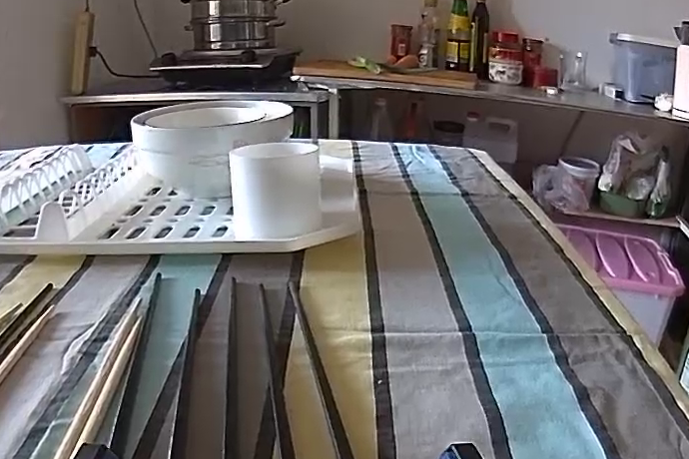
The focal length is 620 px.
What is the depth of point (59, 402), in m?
0.283
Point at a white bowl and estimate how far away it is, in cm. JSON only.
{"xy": [185, 143], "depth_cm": 50.9}
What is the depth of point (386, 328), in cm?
34.8
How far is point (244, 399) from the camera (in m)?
0.288
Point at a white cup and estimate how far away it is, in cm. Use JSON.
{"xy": [274, 179], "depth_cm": 42.8}
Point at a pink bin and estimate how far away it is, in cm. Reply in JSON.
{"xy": [634, 264], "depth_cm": 137.1}
